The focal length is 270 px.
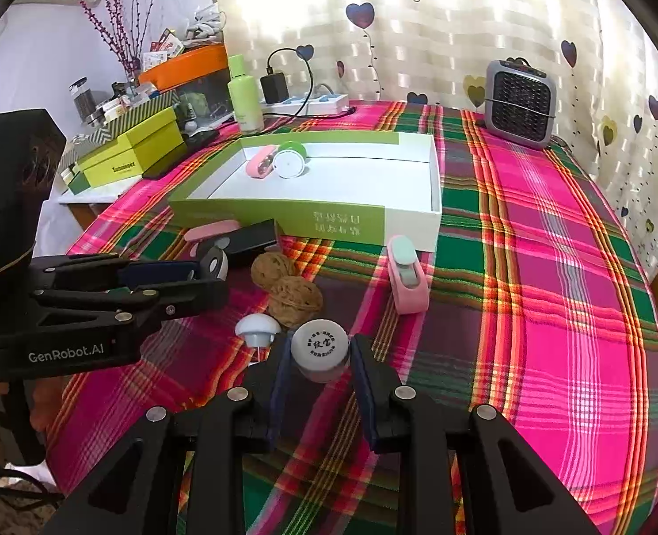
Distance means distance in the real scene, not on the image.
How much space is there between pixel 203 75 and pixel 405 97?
47.4cm

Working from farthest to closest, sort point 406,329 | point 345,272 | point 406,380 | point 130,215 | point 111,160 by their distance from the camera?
point 111,160 > point 130,215 > point 345,272 > point 406,329 > point 406,380

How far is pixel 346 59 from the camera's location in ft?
1.563

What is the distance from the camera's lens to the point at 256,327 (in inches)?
5.36

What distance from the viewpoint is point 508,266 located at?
0.167 m

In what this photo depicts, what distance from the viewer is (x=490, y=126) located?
1.090 feet

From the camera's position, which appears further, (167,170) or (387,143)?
(167,170)

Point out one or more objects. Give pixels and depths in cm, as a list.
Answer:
- pink-mint clip (406,278): 15.2 cm
- small grey jar (320,346): 11.8 cm
- white mushroom-shaped cap (258,328): 13.6 cm

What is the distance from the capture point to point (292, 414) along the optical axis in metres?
0.123

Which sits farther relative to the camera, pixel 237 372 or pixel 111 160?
pixel 111 160

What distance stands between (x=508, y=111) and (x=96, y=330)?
1.609 ft

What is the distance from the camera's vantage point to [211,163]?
27.5 cm

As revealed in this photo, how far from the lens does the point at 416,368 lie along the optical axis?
5.20 inches

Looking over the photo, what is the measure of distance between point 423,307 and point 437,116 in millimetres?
421

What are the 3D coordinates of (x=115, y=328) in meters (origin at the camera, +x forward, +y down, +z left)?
(0.071, 0.021, 0.074)

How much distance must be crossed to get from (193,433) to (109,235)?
0.354 m

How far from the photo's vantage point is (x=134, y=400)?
12.9 centimetres

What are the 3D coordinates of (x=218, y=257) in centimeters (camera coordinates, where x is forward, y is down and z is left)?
(15.2, -0.6, 6.5)
